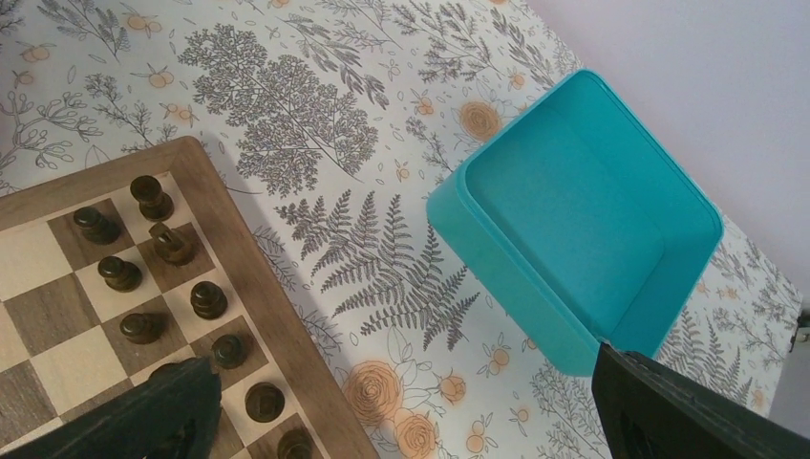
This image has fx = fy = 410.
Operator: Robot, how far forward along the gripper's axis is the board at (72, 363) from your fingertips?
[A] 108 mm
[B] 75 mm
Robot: [B] 75 mm
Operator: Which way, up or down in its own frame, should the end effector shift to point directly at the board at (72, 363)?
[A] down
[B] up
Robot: [A] down
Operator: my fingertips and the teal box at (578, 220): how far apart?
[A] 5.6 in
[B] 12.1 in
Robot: [B] 12.1 in
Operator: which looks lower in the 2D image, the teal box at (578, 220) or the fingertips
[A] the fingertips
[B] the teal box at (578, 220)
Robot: [A] the fingertips
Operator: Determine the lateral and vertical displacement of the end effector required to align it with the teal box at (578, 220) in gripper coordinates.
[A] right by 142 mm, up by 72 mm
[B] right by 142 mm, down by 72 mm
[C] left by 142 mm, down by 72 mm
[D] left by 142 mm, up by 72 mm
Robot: [B] right by 142 mm, down by 72 mm
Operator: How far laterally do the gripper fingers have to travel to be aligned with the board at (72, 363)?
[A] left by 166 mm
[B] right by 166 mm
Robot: [A] left by 166 mm
